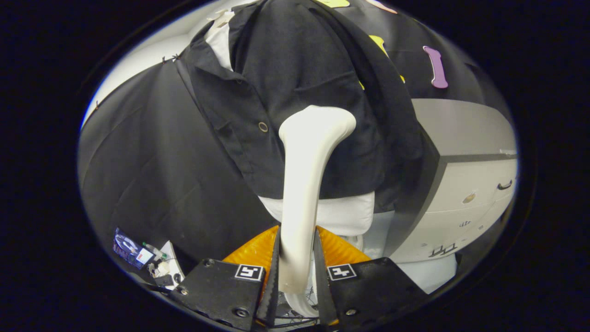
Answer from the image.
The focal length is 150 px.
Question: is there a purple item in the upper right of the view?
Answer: Yes, there is

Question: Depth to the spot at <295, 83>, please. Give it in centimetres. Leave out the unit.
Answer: 18.7

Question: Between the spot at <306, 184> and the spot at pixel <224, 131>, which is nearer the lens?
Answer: spot at <306, 184>

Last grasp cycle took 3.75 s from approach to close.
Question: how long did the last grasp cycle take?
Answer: The last grasp cycle took 3.75 s.

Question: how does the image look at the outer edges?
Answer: The fisheye view is cut off by a black border all around.

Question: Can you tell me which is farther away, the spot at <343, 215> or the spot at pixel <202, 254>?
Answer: spot at pixel <202, 254>

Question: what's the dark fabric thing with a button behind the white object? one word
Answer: Garment

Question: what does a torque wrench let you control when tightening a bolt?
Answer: The tightening torque

